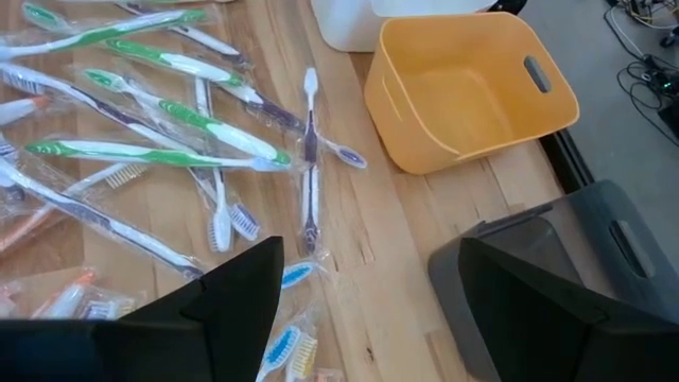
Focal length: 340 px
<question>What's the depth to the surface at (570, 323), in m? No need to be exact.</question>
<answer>0.06 m</answer>
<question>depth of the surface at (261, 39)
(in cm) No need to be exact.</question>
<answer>36 cm</answer>
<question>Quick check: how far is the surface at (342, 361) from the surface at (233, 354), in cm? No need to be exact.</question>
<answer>22 cm</answer>
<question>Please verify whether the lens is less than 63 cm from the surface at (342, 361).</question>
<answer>yes</answer>
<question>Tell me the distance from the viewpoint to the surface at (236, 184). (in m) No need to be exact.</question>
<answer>0.29 m</answer>
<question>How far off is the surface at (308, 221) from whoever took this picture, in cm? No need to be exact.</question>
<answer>30 cm</answer>
